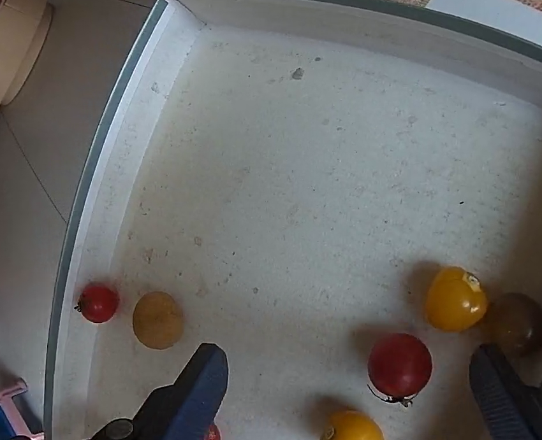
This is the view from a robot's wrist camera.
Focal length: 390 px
What is the distance between the surface at (254, 276) and the surface at (64, 29), measured point to point? Measure in m. Format: JSON
Answer:
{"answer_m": 1.88}
Is the surface at (64, 29) set back farther from the camera than the surface at (395, 131)? Format: JSON
Answer:
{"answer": true}
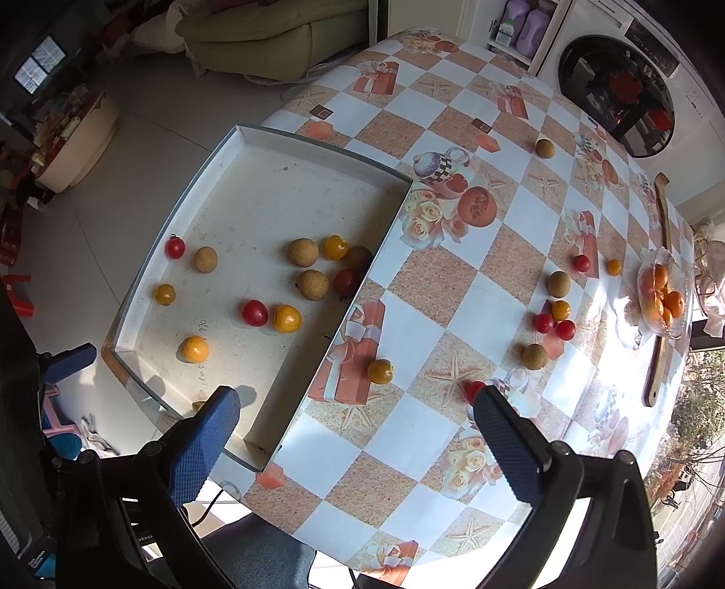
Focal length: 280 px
What is the distance between the surface at (569, 378) and the surface at (306, 151), measured point to point? Measure in m. Format: JSON
Answer:
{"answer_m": 0.37}
Is the surface at (255, 122) set back farther from the camera than the surface at (272, 235)? Format: JSON
Answer:
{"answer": true}
